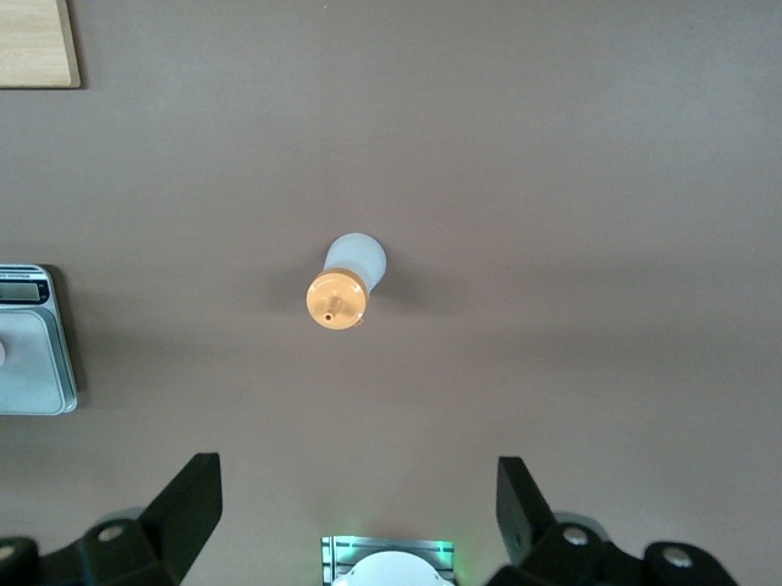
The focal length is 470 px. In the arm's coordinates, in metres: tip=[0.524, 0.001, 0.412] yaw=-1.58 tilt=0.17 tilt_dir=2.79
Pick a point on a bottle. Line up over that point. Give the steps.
Bottle: pixel (347, 285)
Spot straight below the gripper: (400, 251)
Offset right in the image ≈ -0.041 m
Offset up in the image ≈ 0.000 m
Image right, in the arm's axes = (cos(yaw), sin(yaw)) = (cos(-1.58), sin(-1.58)) = (-0.009, -1.000)
Image up, in the arm's axes = (-sin(yaw), cos(yaw)) = (1.000, -0.009)
Move = offset right * image right + offset up * image up = -0.041 * (-0.009, -1.000) + 0.000 * (1.000, -0.009) = (0.000, 0.041) m
New position = tip + move = (0.524, 0.001) + (0.000, 0.041) = (0.524, 0.042) m
Distance to move = sqrt(0.000^2 + 0.041^2) = 0.041 m
Lined up already (within 0.02 m)? 0.041 >= 0.02, so no
